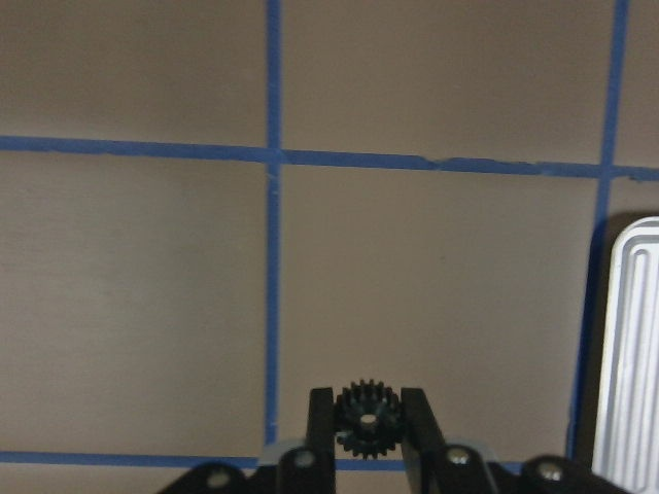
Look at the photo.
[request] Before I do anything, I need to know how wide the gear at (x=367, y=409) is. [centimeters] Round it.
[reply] 2 cm
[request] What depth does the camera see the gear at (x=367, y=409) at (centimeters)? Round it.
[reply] 14 cm
